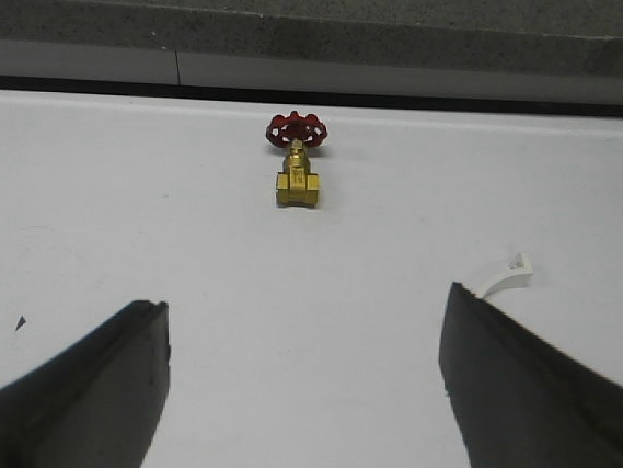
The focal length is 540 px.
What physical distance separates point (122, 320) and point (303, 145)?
0.365 meters

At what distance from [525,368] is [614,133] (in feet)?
1.750

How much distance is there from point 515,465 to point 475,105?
497mm

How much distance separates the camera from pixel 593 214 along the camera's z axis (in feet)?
1.540

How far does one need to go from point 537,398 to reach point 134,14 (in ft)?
1.432

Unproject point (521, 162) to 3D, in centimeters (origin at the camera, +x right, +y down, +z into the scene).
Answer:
(19.5, -6.6, 49.9)

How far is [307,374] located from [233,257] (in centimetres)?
10.6

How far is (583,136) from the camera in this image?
0.527 meters

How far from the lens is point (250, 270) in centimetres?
40.5

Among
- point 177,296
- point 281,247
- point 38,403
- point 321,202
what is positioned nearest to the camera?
point 38,403

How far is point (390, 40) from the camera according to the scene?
1.488 feet

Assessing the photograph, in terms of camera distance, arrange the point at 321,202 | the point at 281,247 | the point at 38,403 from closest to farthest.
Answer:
1. the point at 38,403
2. the point at 281,247
3. the point at 321,202

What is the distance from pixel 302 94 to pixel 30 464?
0.486 m

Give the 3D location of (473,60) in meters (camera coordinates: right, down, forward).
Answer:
(0.143, -0.153, 0.471)

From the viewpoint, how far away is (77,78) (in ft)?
1.629

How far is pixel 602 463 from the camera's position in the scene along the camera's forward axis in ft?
0.223

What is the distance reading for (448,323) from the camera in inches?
4.81

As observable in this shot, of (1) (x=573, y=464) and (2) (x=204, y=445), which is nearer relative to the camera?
(1) (x=573, y=464)

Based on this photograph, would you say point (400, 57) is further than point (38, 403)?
Yes

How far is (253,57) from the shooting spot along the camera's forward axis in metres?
0.474

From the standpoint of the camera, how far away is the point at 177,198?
17.25 inches

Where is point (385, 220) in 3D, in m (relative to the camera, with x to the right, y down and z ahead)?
(0.062, -0.011, 0.445)

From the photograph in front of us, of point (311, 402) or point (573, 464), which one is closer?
point (573, 464)
